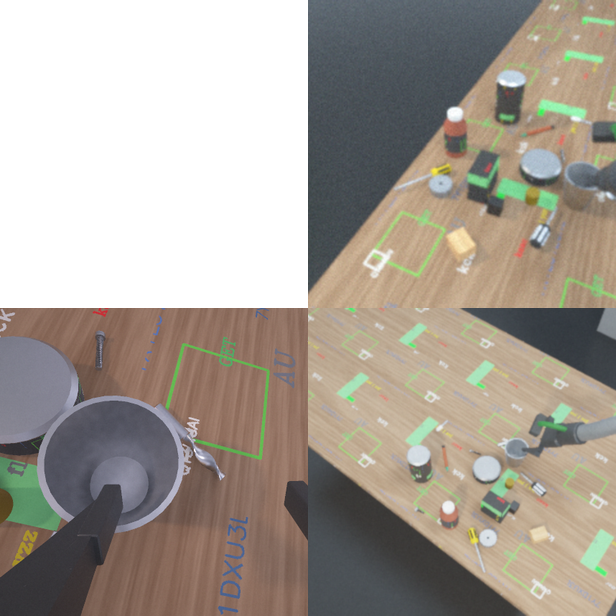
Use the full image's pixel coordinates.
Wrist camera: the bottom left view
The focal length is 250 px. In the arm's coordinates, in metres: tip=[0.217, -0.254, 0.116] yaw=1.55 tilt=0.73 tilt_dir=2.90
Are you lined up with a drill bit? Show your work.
Drill bit: pixel (188, 441)
Going straight down, the gripper lands at: (173, 510)
Gap right in the image ≈ 0.012 m
Gap up in the image ≈ 0.054 m
Image right, in the arm's axes = (cos(yaw), sin(yaw)) = (cos(1.55), sin(1.55)) = (0.021, 1.000)
Image up, in the arm's axes = (-sin(yaw), cos(yaw)) = (-1.000, 0.021)
Move = gap right * image right + gap up * image up = 0.012 * (0.021, 1.000) + 0.054 * (-1.000, 0.021) = (-0.054, 0.013) m
Goal = tip + move = (0.217, -0.254) + (-0.054, 0.013) = (0.163, -0.241) m
Distance to move = sqrt((-0.054)^2 + 0.013^2) = 0.056 m
Lined up (within 0.02 m)? 0.056 >= 0.02, so no
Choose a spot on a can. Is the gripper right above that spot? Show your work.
Can: pixel (11, 393)
Going straight down, the gripper lands at: (173, 510)
Gap right in the image ≈ -0.115 m
Gap up in the image ≈ 0.073 m
Image right, in the arm's axes = (cos(yaw), sin(yaw)) = (cos(1.55), sin(1.55)) = (0.021, 1.000)
Image up, in the arm's axes = (-sin(yaw), cos(yaw)) = (-1.000, 0.021)
Move = gap right * image right + gap up * image up = -0.115 * (0.021, 1.000) + 0.073 * (-1.000, 0.021) = (-0.075, -0.113) m
Goal = tip + move = (0.217, -0.254) + (-0.075, -0.113) = (0.142, -0.367) m
Distance to move = sqrt((-0.075)^2 + (-0.113)^2) = 0.136 m
Lined up (within 0.02 m)? 0.136 >= 0.02, so no
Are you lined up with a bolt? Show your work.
Bolt: pixel (99, 349)
Going straight down, the gripper lands at: (173, 510)
Gap right in the image ≈ -0.067 m
Gap up in the image ≈ 0.139 m
Image right, in the arm's axes = (cos(yaw), sin(yaw)) = (cos(1.55), sin(1.55)) = (0.021, 1.000)
Image up, in the arm's axes = (-sin(yaw), cos(yaw)) = (-1.000, 0.021)
Move = gap right * image right + gap up * image up = -0.067 * (0.021, 1.000) + 0.139 * (-1.000, 0.021) = (-0.140, -0.064) m
Goal = tip + move = (0.217, -0.254) + (-0.140, -0.064) = (0.077, -0.318) m
Distance to move = sqrt((-0.140)^2 + (-0.064)^2) = 0.154 m
Lined up (within 0.02 m)? 0.154 >= 0.02, so no
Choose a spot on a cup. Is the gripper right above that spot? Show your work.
Cup: pixel (111, 457)
Going straight down, the gripper lands at: (173, 510)
Gap right in the image ≈ -0.049 m
Gap up in the image ≈ 0.039 m
Image right, in the arm's axes = (cos(yaw), sin(yaw)) = (cos(1.55), sin(1.55)) = (0.021, 1.000)
Image up, in the arm's axes = (-sin(yaw), cos(yaw)) = (-1.000, 0.021)
Move = gap right * image right + gap up * image up = -0.049 * (0.021, 1.000) + 0.039 * (-1.000, 0.021) = (-0.040, -0.048) m
Goal = tip + move = (0.217, -0.254) + (-0.040, -0.048) = (0.177, -0.302) m
Distance to move = sqrt((-0.040)^2 + (-0.048)^2) = 0.062 m
Lined up (within 0.02 m)? 0.062 >= 0.02, so no
